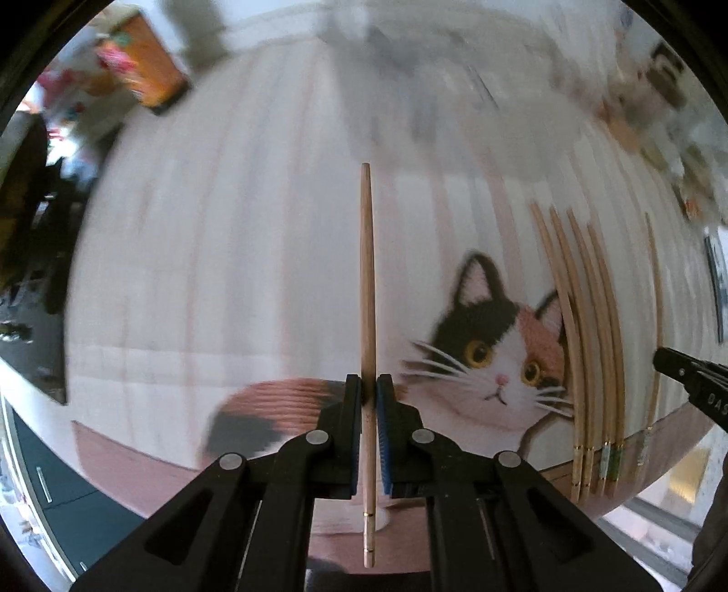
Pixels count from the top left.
**Question:** Locate a single wooden chopstick and estimate the distance from the camera (centimetres).
**Answer:** [368, 291], 14.3 cm

**Question:** please estimate depth for pixel [378, 129]
Use centimetres.
**Answer:** 17.8 cm

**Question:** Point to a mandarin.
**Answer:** mandarin not found

**Question:** Work out how far pixel [275, 99] is from the camera's viewpoint. Use centimetres.
**Answer:** 19.1 cm

**Question:** Find the real distance, not the image one, between pixel [180, 280] and the striped mat seen at [496, 346]. Use centimetres.
**Answer:** 21.1 cm

